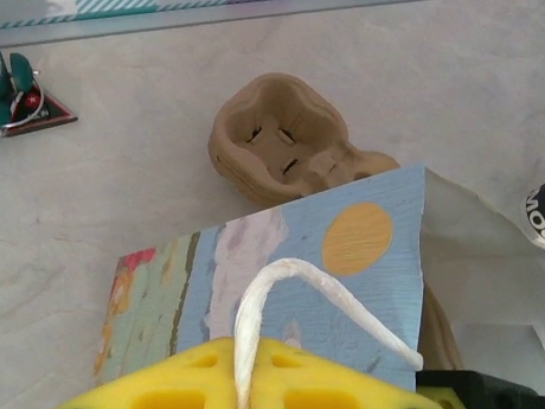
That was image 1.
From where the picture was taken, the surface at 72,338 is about 377 millimeters away.
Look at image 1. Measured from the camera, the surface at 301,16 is 553 millimeters away.
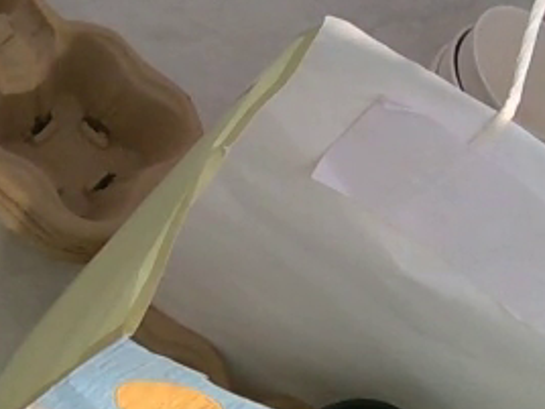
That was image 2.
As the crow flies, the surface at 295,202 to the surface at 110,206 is 141 millimeters.
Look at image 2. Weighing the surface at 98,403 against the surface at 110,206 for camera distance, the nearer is the surface at 98,403.
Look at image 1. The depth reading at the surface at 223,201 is 449 millimeters.
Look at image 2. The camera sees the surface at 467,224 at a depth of 272 millimeters.
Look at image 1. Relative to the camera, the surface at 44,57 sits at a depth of 452 millimeters.
